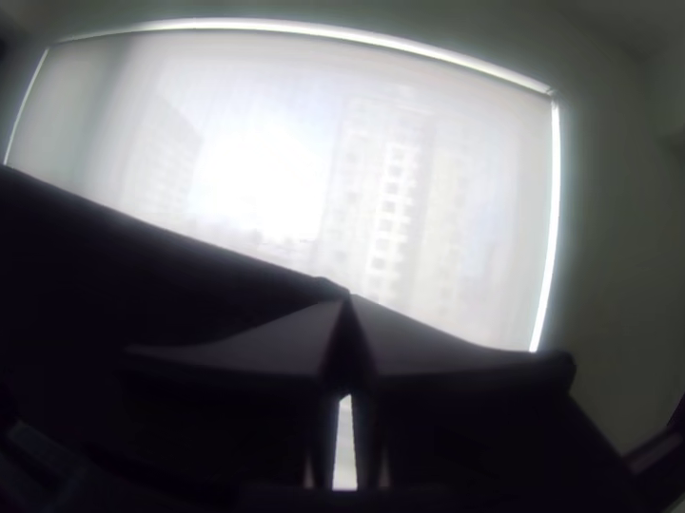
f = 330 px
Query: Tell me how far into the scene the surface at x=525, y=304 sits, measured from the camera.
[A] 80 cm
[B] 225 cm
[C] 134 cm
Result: A
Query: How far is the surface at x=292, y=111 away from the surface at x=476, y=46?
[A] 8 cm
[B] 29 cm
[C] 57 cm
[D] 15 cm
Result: C
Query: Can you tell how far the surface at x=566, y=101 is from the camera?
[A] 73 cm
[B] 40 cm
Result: A
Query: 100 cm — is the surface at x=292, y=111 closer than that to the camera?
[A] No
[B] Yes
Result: B
